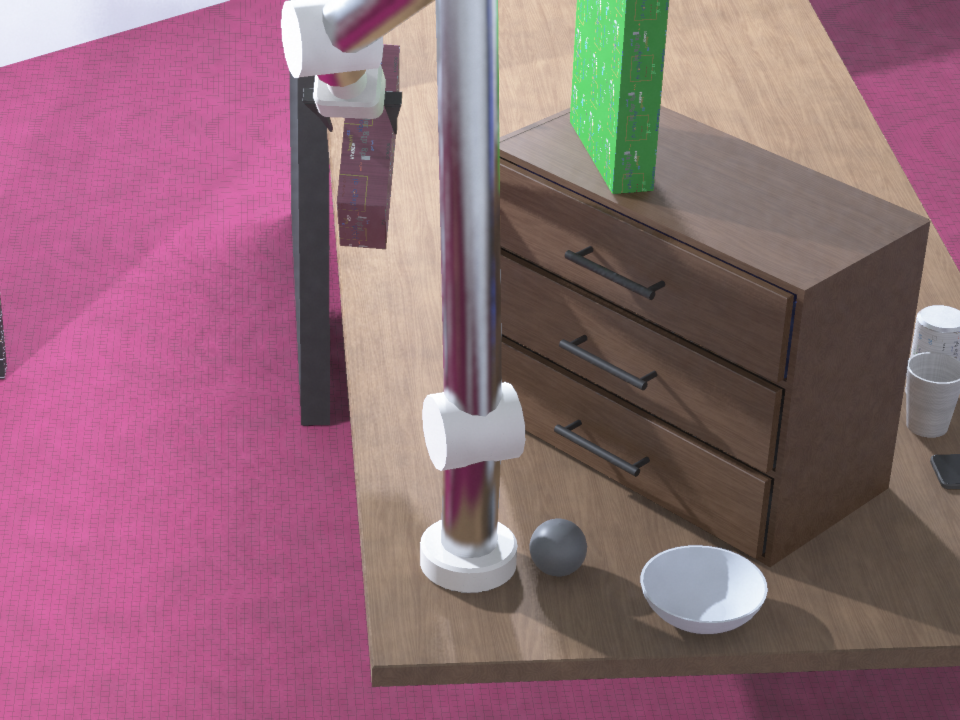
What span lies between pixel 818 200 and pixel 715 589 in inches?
18.41

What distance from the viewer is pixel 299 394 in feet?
13.39

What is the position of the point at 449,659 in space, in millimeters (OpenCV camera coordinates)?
(-34, 329, 2463)

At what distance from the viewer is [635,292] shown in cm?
255.1

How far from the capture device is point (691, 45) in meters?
3.91

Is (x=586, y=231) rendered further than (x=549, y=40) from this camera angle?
No

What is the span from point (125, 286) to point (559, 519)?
2000 millimetres

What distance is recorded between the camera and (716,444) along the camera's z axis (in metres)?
2.60

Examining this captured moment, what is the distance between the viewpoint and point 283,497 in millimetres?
3805

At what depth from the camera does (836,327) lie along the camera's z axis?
251.3 cm

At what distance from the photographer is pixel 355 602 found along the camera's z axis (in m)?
3.57

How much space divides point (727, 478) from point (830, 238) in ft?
1.00

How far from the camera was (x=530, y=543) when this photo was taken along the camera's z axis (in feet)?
8.48

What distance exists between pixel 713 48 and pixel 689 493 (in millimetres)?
1430

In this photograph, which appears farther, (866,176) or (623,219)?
(866,176)

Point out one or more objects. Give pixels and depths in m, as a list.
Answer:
- ball (558, 547): 2.556 m
- cup (931, 392): 2.827 m

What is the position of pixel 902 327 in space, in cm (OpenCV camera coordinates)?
(49.6, -3.8, 262.9)

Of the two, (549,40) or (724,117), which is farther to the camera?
(549,40)
